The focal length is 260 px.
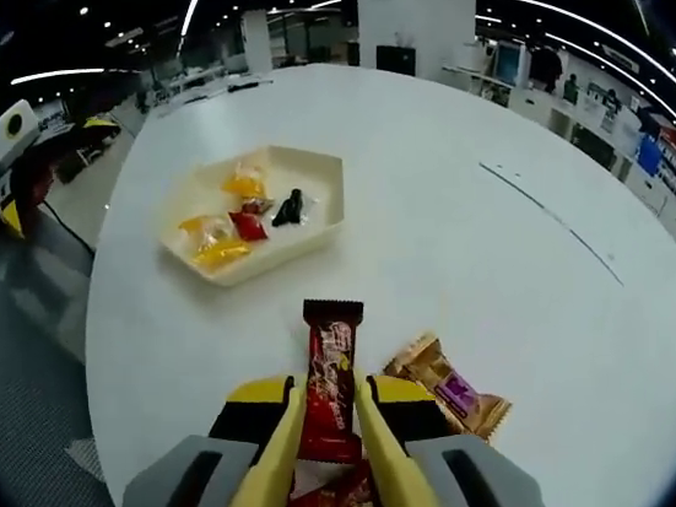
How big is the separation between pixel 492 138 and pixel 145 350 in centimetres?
65.9

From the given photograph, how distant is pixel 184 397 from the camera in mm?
143

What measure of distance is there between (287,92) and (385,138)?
524 millimetres

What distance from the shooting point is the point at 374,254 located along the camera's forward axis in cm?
22.9

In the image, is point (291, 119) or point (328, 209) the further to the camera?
point (291, 119)

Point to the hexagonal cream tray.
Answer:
(313,224)

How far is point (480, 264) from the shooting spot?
0.216m

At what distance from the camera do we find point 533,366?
145mm

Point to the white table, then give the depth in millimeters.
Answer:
(485,258), 221 millimeters

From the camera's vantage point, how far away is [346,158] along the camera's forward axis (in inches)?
14.02

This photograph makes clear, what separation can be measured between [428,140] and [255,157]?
0.961 feet

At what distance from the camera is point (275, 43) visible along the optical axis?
423.2cm

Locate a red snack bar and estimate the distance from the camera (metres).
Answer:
(330,377), 0.129 metres

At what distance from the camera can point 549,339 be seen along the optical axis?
0.517ft

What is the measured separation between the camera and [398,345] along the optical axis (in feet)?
0.559

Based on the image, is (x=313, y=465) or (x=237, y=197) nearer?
(x=313, y=465)

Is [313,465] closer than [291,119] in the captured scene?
Yes

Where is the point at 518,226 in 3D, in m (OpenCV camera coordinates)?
(0.213, -0.034, 0.253)

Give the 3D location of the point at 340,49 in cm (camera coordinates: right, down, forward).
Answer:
(7.8, -432.8, 426.3)

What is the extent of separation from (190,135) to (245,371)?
60.5cm
